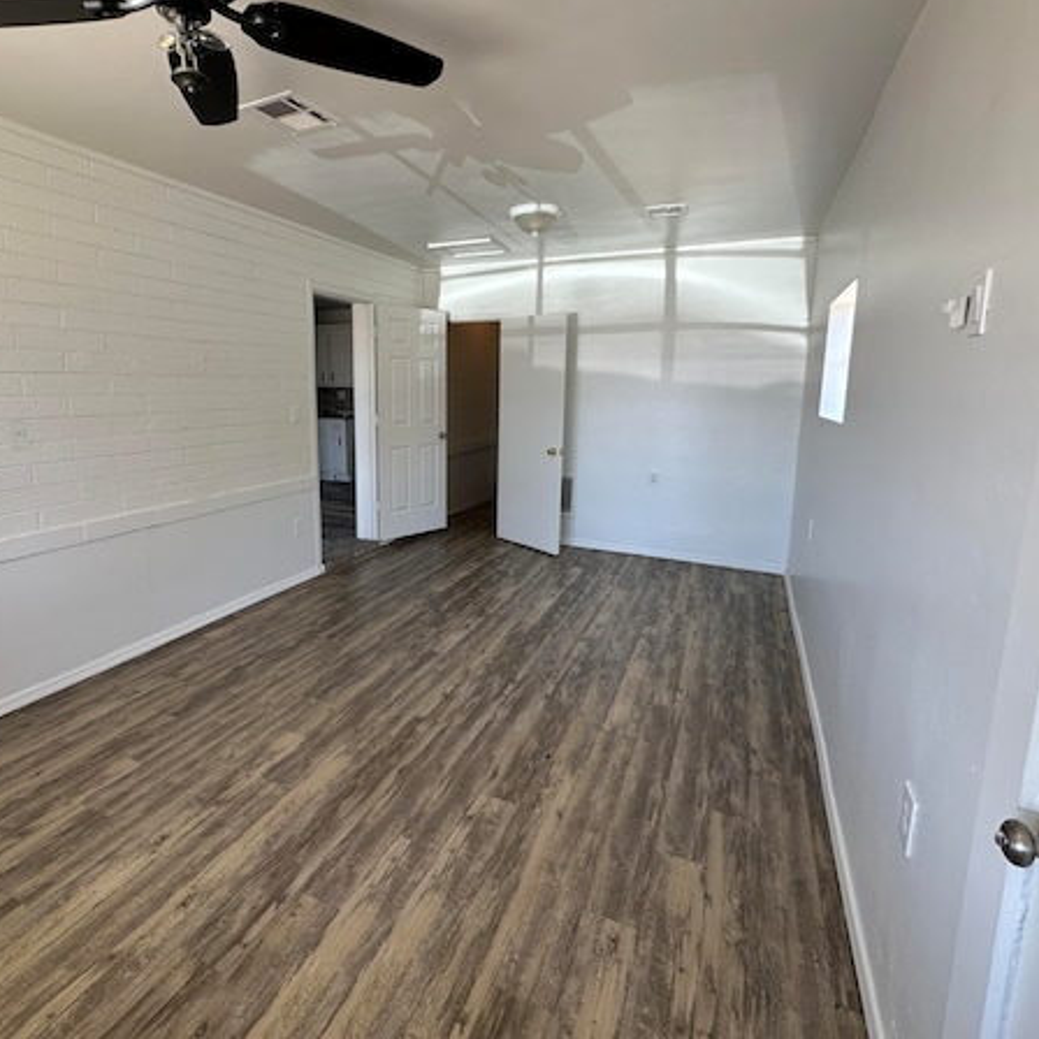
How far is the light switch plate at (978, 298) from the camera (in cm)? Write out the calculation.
Edge pixels: (985, 269), (977, 336)
Actual size ≈ 12.5 cm
Size in the image = √((985 - 977)² + (336 - 269)²) = 67 px
Focal length ≈ 600 px
Depth = focal length · actual size / size in the image = 600 · 12.5 / 67 = 111.9 cm
